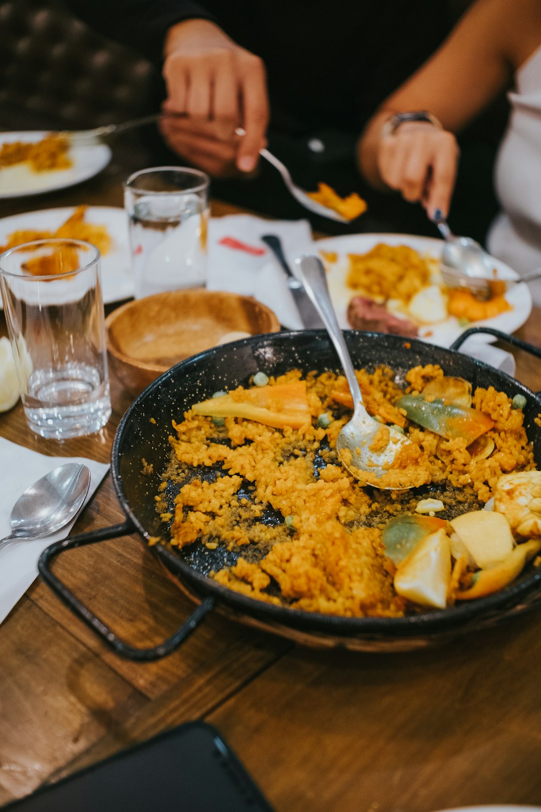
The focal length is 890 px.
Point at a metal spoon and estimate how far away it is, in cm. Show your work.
Position in the image: (360, 419)
Endpoints: (305, 256), (386, 489)
Size in the image = √((386 − 305)² + (489 − 256)²) = 247 px
Actual size ≈ 19.9 cm
Distance from the camera = focal length × actual size ÷ size in the image = 890 × 19.9 ÷ 247 = 71.7 cm
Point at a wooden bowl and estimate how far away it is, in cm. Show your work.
Position in the image: (177, 331)
Endpoints: (109, 350), (263, 305)
Size in the image = √((263 − 109)² + (350 − 305)²) = 160 px
Actual size ≈ 15.1 cm
Distance from the camera = focal length × actual size ÷ size in the image = 890 × 15.1 ÷ 160 = 84.0 cm
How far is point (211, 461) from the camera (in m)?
0.697
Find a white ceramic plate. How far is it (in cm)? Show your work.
Position in the image: (433, 250)
Endpoints: (315, 245), (527, 316)
Size in the image = √((527 − 315)² + (316 − 245)²) = 224 px
Actual size ≈ 24.2 cm
Distance from the camera = focal length × actual size ÷ size in the image = 890 × 24.2 ÷ 224 = 96.2 cm
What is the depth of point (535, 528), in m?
0.612
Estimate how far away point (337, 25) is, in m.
1.441
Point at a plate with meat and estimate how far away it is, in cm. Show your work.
Position in the image: (411, 289)
Endpoints: (325, 266), (526, 318)
Size in the image = √((526 − 325)² + (318 − 266)²) = 208 px
Actual size ≈ 22.2 cm
Distance from the camera = focal length × actual size ÷ size in the image = 890 × 22.2 ÷ 208 = 95.0 cm
